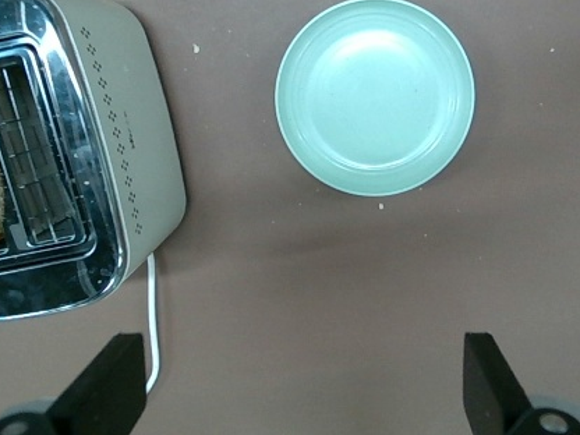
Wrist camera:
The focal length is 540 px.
From the camera's point of view, which way should the gripper move to get away from the toaster, right or left?
(A) left
(B) right
Answer: B
If someone accidentally deleted half the image and the toaster vanished, which half went, right or left?
(A) right
(B) left
Answer: B
